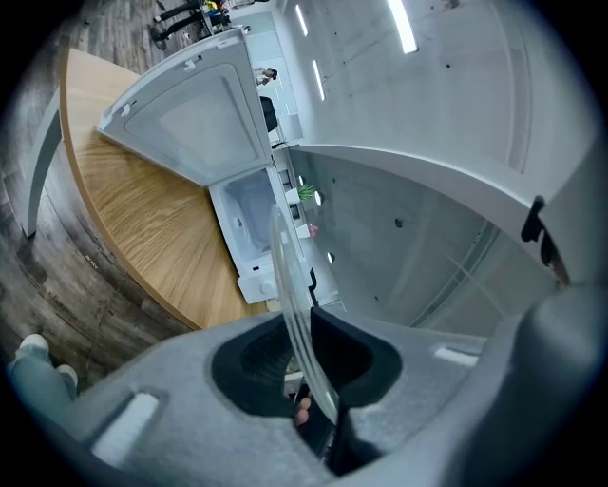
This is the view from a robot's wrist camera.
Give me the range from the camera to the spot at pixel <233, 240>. Around 46.3 cm
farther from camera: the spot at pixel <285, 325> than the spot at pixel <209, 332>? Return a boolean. True
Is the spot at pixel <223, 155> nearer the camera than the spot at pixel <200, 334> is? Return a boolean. False
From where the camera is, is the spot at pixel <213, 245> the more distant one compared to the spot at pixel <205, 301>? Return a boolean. True
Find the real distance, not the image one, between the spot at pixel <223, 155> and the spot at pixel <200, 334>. Around 40.2 cm
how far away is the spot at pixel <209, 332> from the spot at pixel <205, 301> Around 29.2 cm
